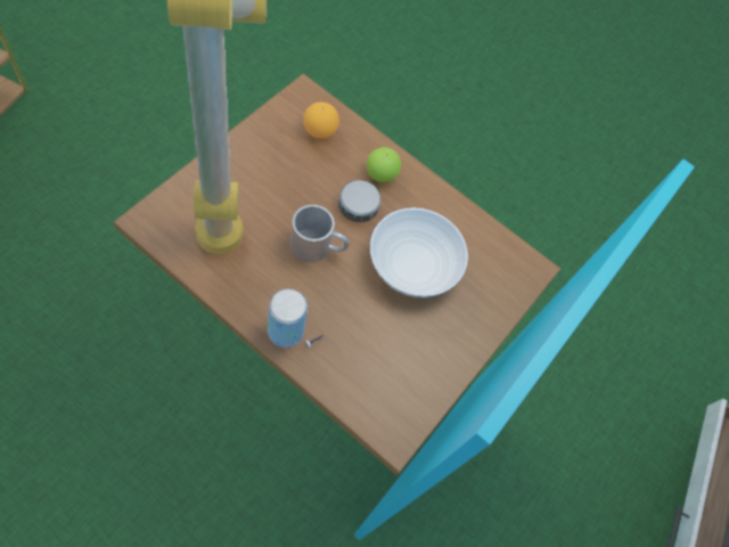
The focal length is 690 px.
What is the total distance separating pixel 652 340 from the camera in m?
2.247

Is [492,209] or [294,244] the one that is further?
[492,209]

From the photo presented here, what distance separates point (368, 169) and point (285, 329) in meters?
0.421

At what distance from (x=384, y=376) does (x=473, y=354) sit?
0.589ft

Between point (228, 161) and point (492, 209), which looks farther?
point (492, 209)

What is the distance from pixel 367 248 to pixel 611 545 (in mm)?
1205

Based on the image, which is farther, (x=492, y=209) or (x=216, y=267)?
(x=492, y=209)

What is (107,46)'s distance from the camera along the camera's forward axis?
2469 mm

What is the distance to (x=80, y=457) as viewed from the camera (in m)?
1.839

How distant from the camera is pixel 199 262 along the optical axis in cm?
131.1

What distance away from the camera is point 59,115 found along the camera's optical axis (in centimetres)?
231.0

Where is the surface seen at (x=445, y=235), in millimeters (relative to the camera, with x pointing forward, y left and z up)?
(1380, -164, 77)

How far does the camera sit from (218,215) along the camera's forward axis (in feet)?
3.986

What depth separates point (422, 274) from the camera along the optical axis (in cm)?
136.4

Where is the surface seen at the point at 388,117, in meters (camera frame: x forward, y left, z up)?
(2.505, -0.090, 0.568)

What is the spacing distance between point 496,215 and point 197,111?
1.541 metres

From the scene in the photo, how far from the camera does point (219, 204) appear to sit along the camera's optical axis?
120.1 cm
